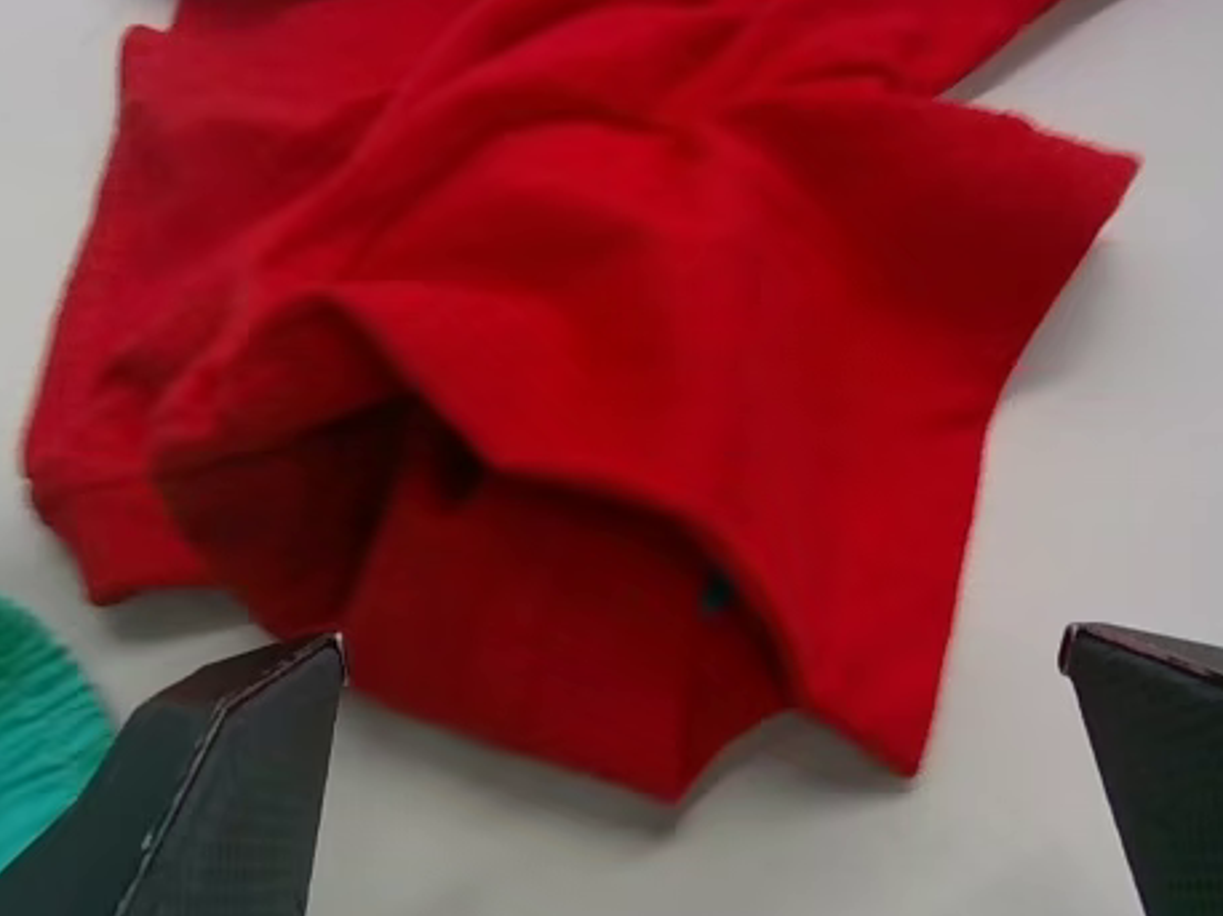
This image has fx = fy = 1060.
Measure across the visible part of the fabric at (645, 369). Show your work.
Actual size ≈ 16.2 cm
Endpoints: (46, 369), (1008, 369)
Size in pixels = 1008 - 46 = 962 px
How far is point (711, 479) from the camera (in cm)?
12.0
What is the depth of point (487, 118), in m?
0.165
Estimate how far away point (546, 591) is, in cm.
13.1
